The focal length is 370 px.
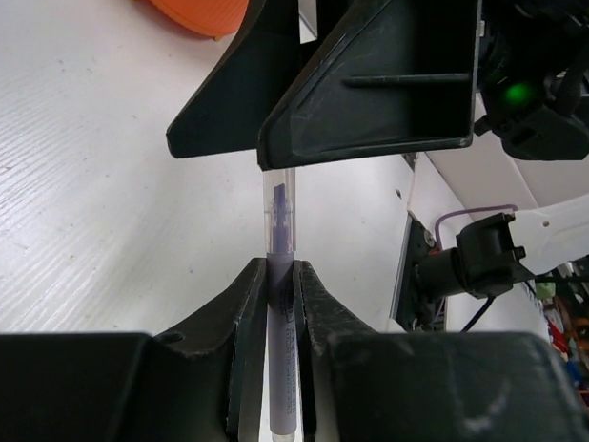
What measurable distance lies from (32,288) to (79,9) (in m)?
0.225

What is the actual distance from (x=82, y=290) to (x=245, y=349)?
0.190 m

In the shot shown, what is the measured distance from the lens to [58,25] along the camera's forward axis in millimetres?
278

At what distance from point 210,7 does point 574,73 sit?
0.942 ft

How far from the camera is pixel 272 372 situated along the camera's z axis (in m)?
0.146

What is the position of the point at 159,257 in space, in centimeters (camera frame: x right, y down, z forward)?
(-9.8, 2.6, 27.1)

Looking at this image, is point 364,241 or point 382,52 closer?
point 382,52

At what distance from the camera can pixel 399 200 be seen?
1.944 feet

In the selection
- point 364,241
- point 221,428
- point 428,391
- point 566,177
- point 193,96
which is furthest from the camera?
point 566,177

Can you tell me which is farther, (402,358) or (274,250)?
(274,250)

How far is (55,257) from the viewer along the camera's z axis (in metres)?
0.224

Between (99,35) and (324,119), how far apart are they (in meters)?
0.277

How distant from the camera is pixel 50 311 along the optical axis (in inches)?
8.35

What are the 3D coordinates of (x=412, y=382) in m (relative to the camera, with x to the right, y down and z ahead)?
(0.010, 0.013, 0.031)

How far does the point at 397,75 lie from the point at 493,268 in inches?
14.76

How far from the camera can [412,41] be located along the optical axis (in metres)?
0.129

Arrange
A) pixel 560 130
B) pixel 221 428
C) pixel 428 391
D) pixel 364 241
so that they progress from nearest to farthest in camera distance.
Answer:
pixel 428 391
pixel 221 428
pixel 560 130
pixel 364 241

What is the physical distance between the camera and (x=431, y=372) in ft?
0.103

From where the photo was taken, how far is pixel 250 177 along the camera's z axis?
36.8cm

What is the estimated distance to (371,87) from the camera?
0.399 feet

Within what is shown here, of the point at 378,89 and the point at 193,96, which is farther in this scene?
the point at 193,96

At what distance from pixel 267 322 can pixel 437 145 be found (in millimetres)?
90

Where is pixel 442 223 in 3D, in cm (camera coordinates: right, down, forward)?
(26.7, 0.5, 67.0)
